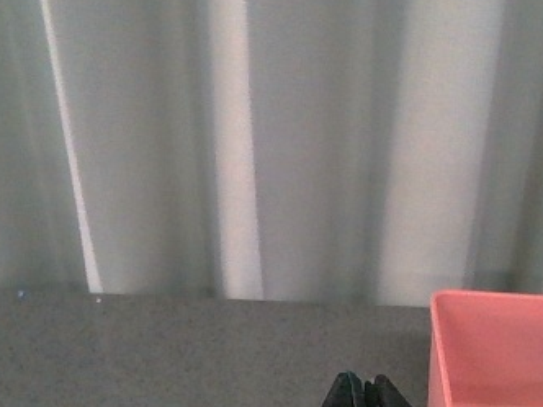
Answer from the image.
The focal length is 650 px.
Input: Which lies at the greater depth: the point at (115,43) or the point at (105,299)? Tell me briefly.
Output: The point at (105,299).
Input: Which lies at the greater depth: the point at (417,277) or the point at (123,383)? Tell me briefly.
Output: The point at (417,277).
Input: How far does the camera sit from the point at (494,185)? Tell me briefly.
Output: Around 61.8 centimeters.
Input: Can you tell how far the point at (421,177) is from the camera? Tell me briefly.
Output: About 59.6 centimeters from the camera.
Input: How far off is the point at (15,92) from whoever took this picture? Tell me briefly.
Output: The depth is 63.4 centimeters.
